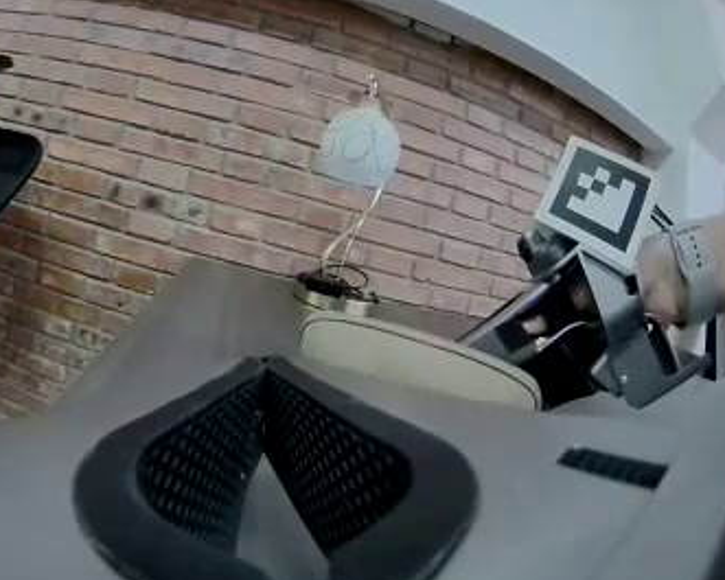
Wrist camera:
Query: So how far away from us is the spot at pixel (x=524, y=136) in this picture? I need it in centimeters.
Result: 87.9
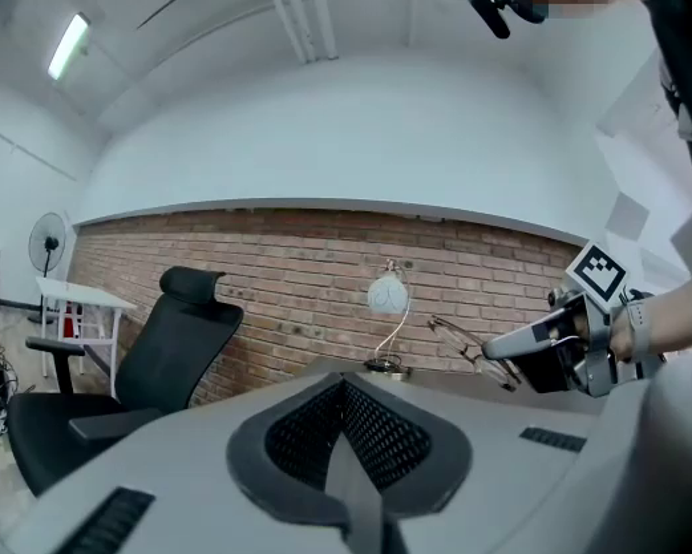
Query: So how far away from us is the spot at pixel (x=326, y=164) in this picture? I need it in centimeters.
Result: 88.4
